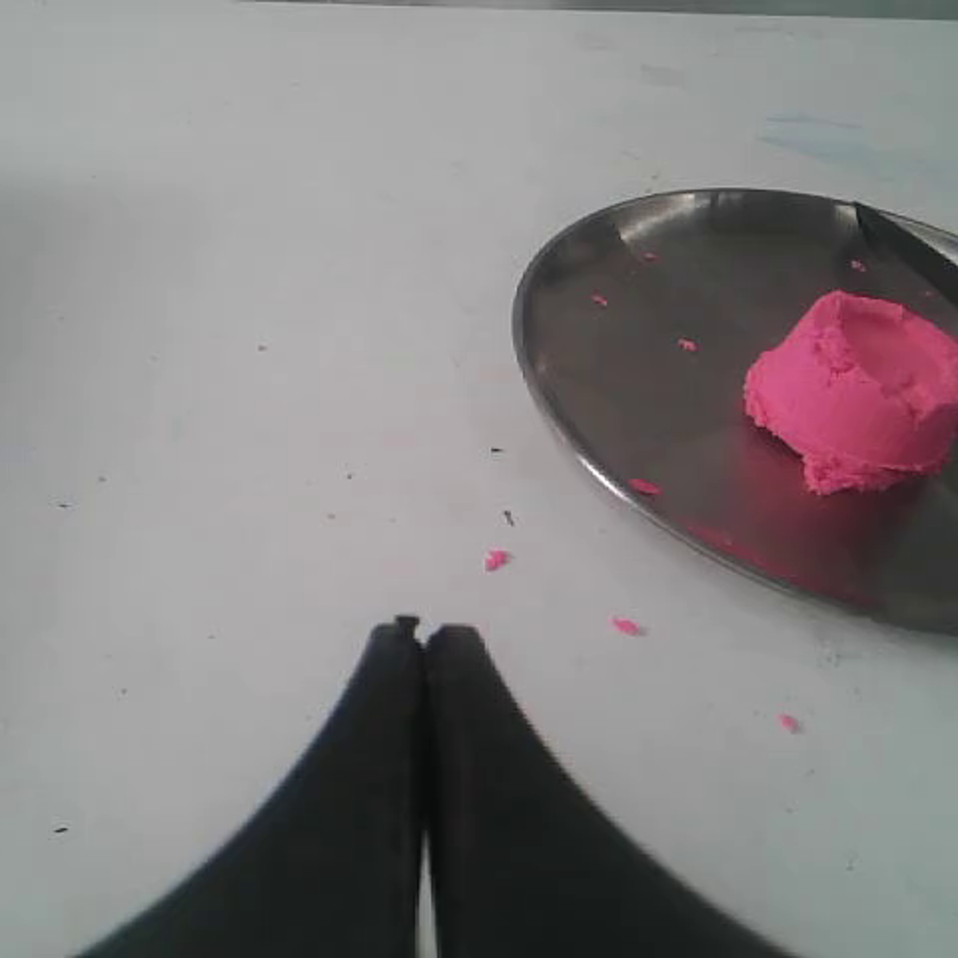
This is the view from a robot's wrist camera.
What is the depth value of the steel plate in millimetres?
449 mm.
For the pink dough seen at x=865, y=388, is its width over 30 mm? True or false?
True.
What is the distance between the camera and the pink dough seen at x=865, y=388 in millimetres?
329 mm.
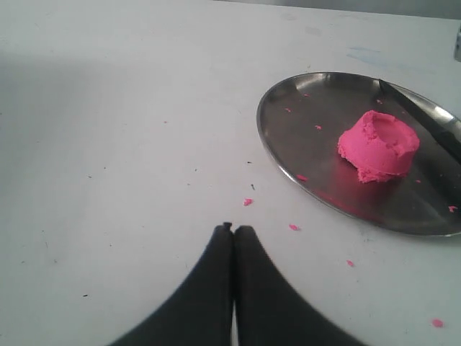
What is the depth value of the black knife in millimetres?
406 mm.
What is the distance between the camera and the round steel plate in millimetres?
331 mm.
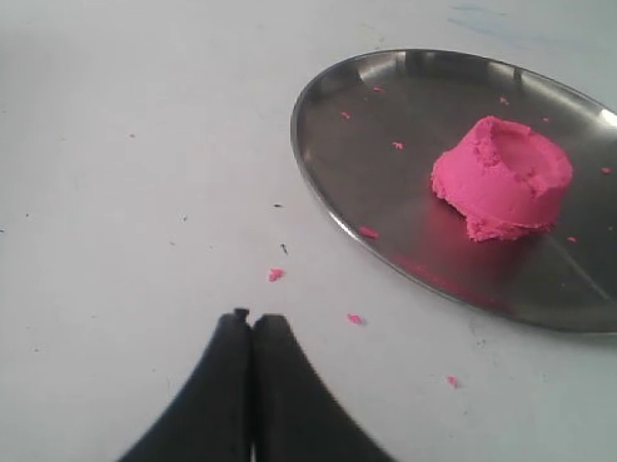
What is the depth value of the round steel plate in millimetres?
427 mm.
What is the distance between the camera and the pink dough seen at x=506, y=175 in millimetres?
335 mm.
